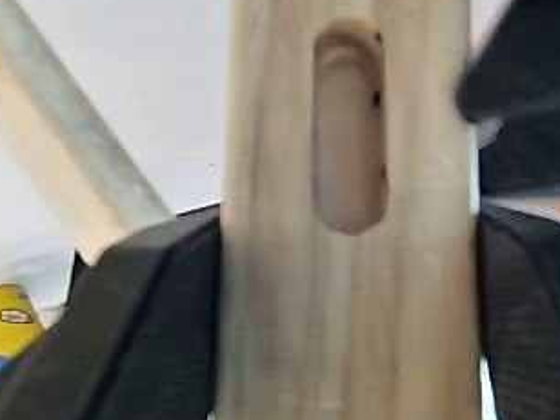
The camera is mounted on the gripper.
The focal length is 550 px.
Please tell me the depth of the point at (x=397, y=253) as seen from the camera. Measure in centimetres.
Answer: 8.7
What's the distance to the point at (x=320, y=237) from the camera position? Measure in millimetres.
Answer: 87
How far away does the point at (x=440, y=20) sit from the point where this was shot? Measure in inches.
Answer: 3.7
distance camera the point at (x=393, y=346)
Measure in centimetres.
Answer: 8.5
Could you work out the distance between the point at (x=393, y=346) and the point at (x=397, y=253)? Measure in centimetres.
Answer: 1.4
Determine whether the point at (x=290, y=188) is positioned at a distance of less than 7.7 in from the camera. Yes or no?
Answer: Yes.
